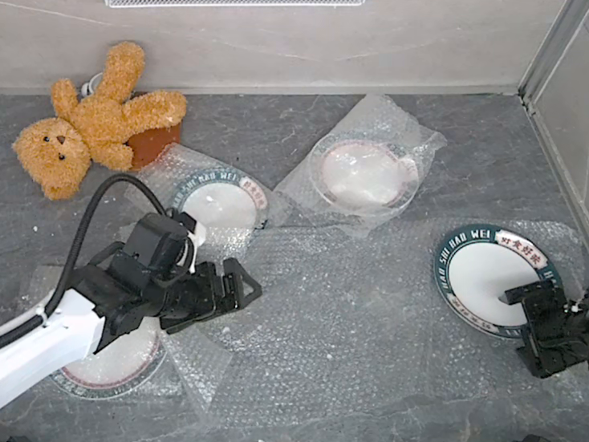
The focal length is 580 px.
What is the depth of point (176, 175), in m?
1.058
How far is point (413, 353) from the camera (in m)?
0.844
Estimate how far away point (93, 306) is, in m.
0.586
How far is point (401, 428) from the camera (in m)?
0.819
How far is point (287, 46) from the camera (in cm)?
118.3
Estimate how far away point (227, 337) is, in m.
0.893
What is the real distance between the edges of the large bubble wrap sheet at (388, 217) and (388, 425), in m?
0.333
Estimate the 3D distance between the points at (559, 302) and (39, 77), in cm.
102.0
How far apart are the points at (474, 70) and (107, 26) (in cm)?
76.5
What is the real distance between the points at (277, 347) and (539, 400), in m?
0.379
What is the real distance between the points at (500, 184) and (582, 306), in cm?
44.0
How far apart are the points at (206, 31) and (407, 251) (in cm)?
55.5
